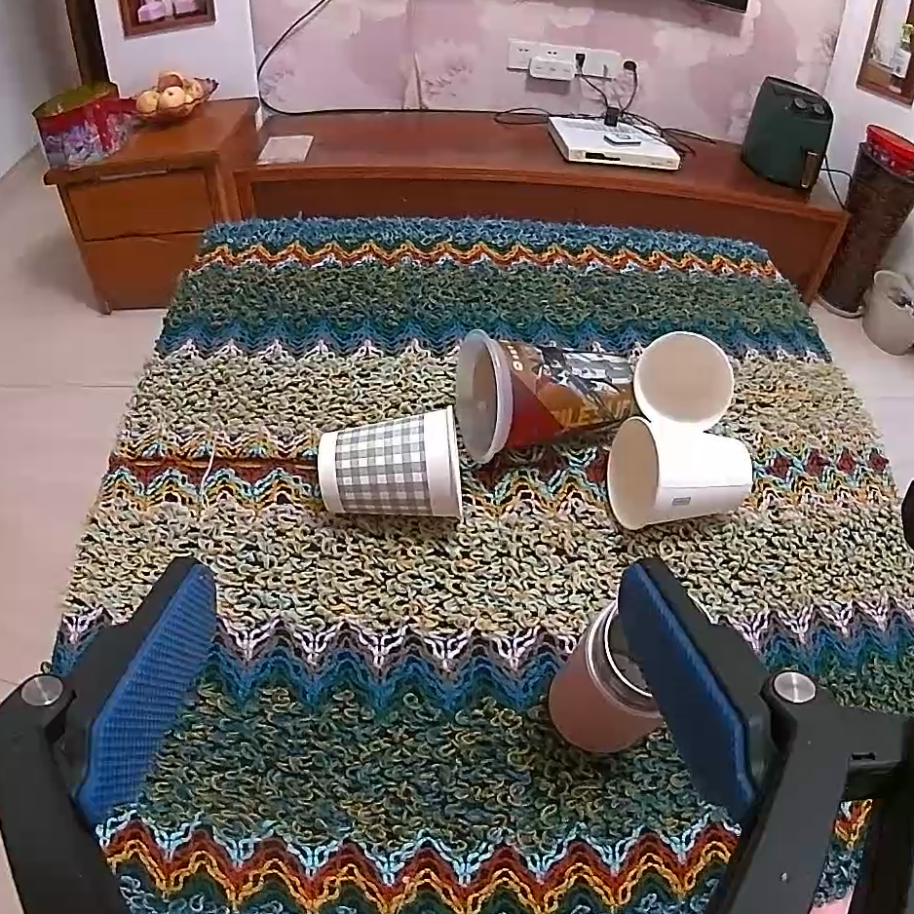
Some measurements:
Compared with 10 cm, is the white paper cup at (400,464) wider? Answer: No.
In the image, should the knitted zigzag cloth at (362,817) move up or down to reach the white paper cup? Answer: Up.
